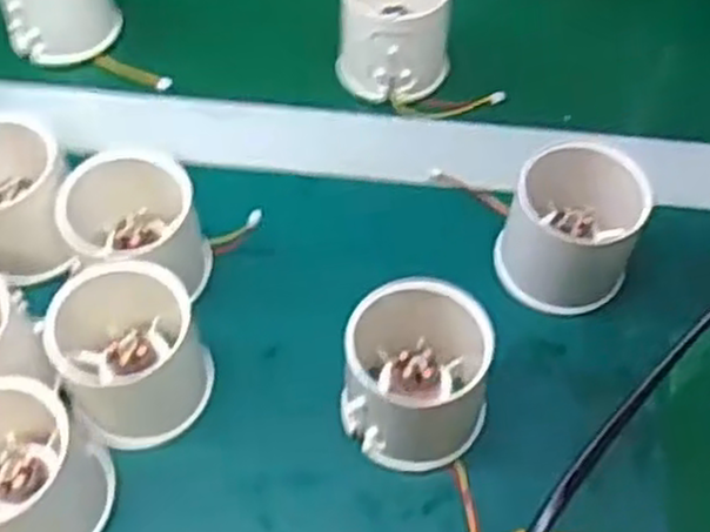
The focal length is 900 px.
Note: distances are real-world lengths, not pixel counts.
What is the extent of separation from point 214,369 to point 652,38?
2.004ft

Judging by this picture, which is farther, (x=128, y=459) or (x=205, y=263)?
(x=205, y=263)

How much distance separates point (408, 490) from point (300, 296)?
0.318 ft

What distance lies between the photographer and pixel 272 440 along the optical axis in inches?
13.89

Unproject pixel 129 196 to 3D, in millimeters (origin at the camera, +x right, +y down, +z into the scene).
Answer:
(-99, -30, 394)

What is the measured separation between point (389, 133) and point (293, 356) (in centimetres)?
13.6

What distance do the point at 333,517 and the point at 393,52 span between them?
0.23 metres

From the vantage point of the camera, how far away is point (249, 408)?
1.179 feet

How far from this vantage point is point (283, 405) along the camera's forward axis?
0.36 metres

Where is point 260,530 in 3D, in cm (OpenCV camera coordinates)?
(-3.6, 9.9, 33.4)

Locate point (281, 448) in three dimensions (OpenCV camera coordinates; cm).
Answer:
(-2.9, 7.2, 35.1)

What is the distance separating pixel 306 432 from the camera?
35.5 cm

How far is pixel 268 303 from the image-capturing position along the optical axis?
386 mm

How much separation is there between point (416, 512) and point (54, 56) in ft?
1.00

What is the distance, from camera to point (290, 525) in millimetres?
335

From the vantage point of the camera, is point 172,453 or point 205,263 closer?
point 172,453

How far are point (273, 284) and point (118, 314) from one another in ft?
0.22

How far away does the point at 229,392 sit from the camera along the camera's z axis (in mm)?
362

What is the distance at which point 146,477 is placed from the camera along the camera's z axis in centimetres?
34.1

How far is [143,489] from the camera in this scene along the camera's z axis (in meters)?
0.34
